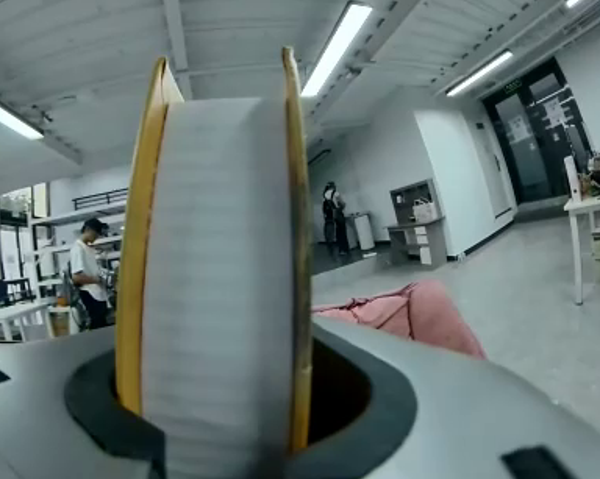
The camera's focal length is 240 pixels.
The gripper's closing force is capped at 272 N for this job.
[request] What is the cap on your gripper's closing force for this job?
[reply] The closing force is capped at 272 N.
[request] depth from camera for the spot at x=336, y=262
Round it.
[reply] ~4.4 meters
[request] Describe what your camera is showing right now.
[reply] A wide-angle view of a bright room with white walls and strip lights, with two yellow-edged upright pieces and a pale surface between them up close, something pink behind them, and two people in the background.
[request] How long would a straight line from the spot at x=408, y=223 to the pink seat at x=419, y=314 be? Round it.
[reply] ~3.4 meters
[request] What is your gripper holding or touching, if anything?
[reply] Nothing that can be seen
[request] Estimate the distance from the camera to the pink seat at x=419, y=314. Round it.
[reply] ~0.8 meters
